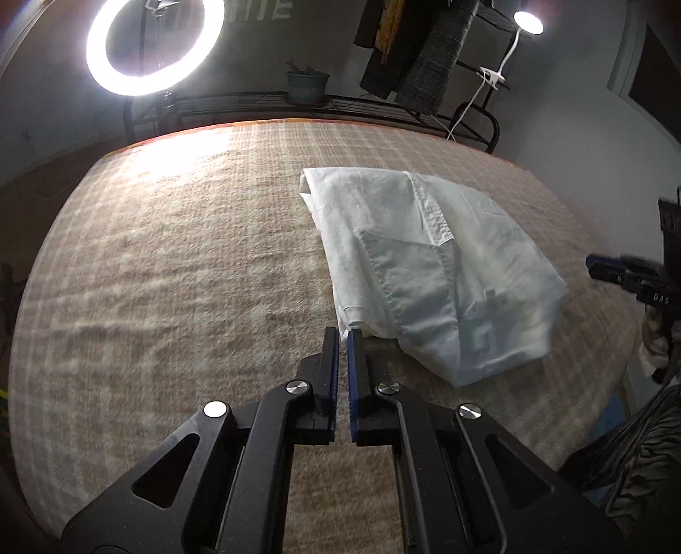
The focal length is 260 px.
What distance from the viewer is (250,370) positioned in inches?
6.54

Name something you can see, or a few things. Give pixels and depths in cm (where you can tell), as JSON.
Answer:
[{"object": "white small garment", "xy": [425, 272]}, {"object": "checked beige blanket", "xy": [191, 255], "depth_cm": 21.1}, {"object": "clip lamp", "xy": [527, 21]}, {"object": "bright ring light", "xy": [155, 42]}, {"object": "plant pot", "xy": [307, 85], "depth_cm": 69.0}]

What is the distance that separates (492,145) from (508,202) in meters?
0.80

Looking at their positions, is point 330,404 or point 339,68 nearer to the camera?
point 330,404

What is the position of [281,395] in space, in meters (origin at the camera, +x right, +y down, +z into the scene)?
(-0.018, 0.038, 0.075)

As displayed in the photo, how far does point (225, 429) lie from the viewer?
0.202 feet

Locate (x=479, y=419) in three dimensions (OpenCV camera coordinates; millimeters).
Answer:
(41, 43, 62)

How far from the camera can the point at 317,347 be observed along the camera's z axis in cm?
18.5

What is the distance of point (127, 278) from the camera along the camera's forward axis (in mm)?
184

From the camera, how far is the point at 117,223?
221 mm

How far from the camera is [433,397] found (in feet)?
0.57

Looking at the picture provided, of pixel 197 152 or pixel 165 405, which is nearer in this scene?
pixel 165 405

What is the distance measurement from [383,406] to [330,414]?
0.02m

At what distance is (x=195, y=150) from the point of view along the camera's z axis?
1.070 ft

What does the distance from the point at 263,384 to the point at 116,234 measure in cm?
23.4

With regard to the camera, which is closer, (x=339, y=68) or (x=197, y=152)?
(x=197, y=152)

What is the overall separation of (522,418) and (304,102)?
3.118 feet

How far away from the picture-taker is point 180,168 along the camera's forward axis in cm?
29.3
